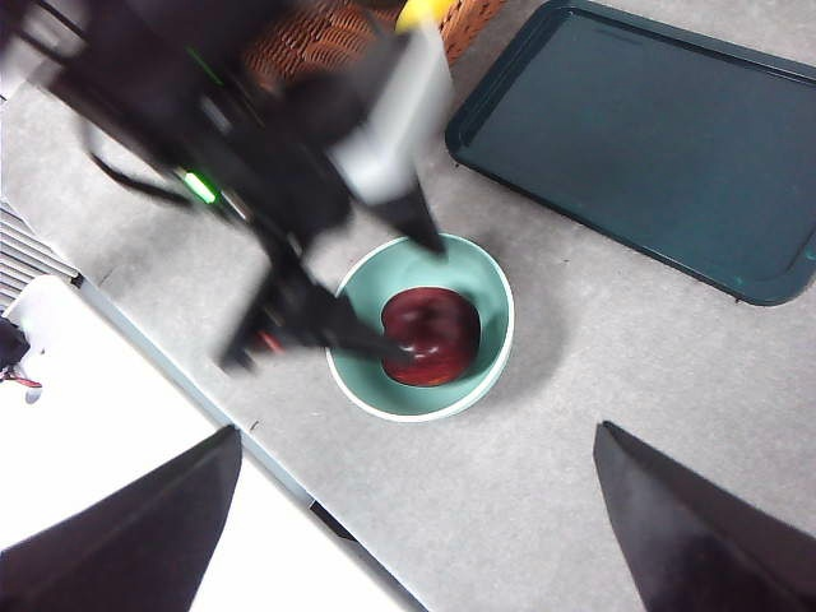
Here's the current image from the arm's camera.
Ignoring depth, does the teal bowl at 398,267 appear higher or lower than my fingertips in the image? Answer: higher
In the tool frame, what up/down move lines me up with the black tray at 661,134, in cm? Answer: 3.8 cm up
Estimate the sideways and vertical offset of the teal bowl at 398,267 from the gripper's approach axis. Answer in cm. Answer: 1.3 cm to the left and 4.2 cm down
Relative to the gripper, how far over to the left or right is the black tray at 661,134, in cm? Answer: 16.6 cm to the right
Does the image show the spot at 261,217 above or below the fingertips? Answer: above
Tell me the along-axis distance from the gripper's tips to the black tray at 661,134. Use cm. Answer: 30.6 cm
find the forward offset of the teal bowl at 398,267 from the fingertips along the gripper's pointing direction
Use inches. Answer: 10.2 in
